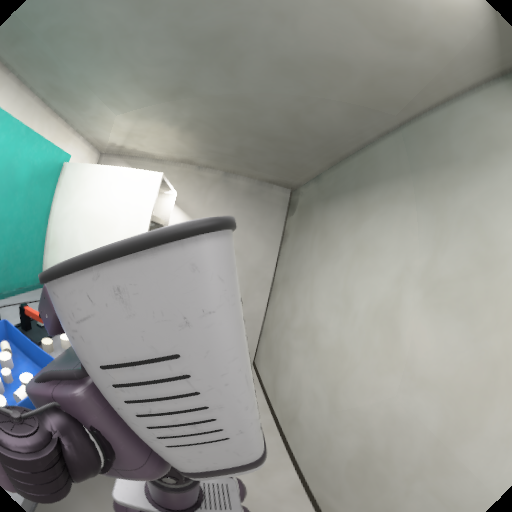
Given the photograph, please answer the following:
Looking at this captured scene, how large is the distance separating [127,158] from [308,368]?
289.2 centimetres

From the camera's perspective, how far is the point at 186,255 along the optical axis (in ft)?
0.472

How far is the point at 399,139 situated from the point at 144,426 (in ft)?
4.589

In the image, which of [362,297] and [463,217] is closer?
[463,217]

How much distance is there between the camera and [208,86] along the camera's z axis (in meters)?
0.872

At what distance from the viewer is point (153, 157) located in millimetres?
2060

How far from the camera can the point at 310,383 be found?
1208 mm

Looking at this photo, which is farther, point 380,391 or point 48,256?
point 48,256

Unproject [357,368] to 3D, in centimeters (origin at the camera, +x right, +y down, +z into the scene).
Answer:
(51.5, 57.1, 85.8)

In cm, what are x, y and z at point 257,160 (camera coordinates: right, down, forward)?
(1.4, -90.2, 181.6)

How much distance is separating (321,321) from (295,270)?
2.322ft

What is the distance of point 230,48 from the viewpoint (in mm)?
584

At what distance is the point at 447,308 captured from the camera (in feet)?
1.616

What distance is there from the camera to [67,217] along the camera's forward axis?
1.197m

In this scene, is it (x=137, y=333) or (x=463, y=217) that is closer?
(x=137, y=333)

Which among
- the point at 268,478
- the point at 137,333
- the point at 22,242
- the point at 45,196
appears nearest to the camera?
the point at 137,333

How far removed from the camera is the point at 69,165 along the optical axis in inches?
45.69

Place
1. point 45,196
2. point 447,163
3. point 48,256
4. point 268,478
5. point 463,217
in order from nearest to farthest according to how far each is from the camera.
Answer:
point 463,217 < point 447,163 < point 268,478 < point 45,196 < point 48,256

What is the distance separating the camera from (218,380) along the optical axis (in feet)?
0.548

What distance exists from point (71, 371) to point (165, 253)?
8.56 inches

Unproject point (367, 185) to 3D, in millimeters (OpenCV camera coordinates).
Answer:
(680, -430, 1089)

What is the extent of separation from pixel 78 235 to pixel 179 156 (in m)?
1.325

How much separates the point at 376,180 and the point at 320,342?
1079 millimetres
